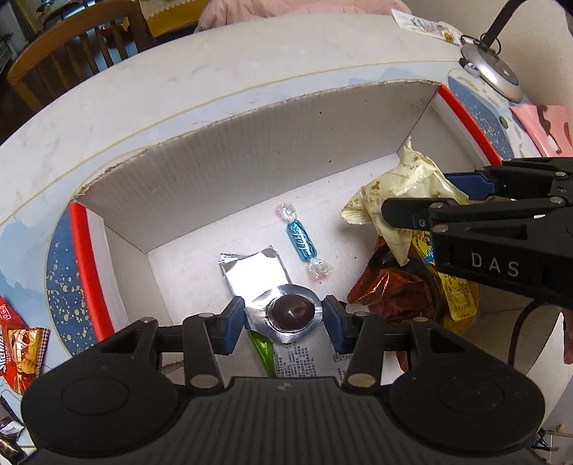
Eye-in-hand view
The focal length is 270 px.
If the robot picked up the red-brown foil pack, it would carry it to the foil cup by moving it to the left in the frame.
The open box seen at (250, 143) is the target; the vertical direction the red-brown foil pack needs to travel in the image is up.
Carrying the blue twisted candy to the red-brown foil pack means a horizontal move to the right in the frame.
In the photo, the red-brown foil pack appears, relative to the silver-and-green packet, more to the right.
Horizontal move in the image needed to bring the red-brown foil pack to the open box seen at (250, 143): left.
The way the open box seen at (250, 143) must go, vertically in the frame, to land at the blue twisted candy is down.
